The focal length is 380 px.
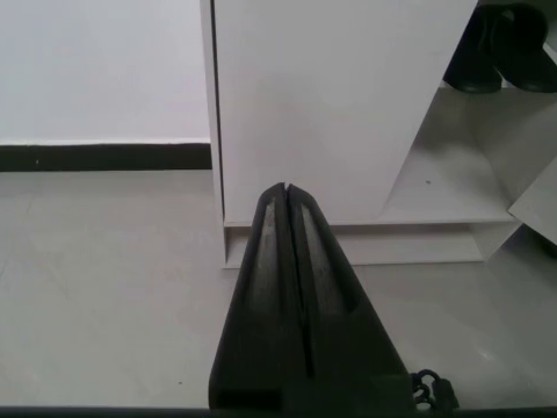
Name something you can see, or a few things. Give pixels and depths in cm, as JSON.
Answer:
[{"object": "slippers", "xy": [506, 52], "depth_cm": 47.7}]

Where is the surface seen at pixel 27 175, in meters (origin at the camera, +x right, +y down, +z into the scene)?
(-0.484, -0.064, 0.695)

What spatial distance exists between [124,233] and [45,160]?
215mm

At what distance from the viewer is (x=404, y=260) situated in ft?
2.201

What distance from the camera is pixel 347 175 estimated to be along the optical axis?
47.6cm

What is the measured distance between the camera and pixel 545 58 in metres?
0.472

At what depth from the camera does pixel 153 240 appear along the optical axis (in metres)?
0.644

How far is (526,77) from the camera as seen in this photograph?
0.446 metres

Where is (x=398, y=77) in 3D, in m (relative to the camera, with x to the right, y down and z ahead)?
(0.116, -0.128, 0.377)

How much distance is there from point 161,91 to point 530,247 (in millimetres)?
717

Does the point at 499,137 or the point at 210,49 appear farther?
the point at 499,137

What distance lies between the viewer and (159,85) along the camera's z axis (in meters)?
0.610

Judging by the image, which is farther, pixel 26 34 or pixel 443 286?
pixel 443 286

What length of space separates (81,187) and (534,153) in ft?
2.432

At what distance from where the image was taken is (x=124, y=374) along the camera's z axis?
1.684 feet

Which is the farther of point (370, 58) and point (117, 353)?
point (117, 353)

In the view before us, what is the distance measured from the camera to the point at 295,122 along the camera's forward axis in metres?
0.403

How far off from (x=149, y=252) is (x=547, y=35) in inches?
25.66
